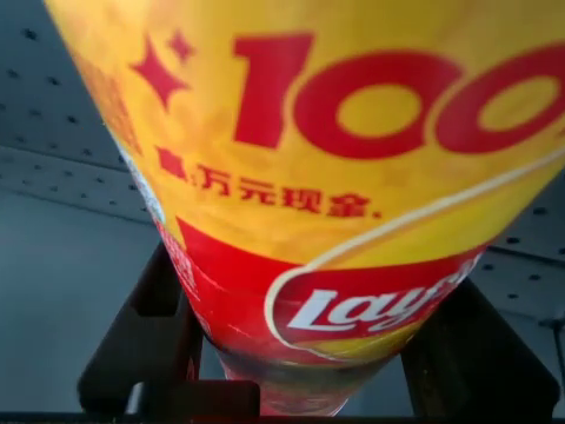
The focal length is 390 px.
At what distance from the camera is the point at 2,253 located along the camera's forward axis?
0.30m

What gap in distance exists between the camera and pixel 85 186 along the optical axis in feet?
0.89

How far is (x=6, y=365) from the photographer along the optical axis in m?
0.24

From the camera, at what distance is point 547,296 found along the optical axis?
8.87 inches

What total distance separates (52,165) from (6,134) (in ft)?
0.10

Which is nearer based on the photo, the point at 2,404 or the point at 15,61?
the point at 15,61

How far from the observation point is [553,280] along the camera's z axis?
0.695ft

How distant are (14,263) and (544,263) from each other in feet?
1.18

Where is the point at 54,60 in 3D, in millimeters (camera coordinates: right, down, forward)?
(-108, -72, 177)

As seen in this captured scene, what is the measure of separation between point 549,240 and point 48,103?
264 mm

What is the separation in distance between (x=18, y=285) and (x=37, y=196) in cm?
7.3

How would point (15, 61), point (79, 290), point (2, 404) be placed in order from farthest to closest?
point (79, 290) → point (2, 404) → point (15, 61)

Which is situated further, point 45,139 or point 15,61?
point 45,139

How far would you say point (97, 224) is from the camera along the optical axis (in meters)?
0.30

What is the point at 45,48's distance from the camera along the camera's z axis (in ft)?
0.57

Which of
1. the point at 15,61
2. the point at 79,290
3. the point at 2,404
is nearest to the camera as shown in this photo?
the point at 15,61

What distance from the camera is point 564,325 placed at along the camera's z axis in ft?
0.80

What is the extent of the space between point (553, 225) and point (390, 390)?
12.5 centimetres

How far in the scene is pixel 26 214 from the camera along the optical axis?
0.31 m

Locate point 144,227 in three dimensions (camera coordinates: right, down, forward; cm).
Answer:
(-11.0, 1.3, 30.0)

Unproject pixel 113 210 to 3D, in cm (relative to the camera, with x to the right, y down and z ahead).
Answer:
(-13.0, -0.1, 29.1)

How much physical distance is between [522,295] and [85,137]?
0.896ft
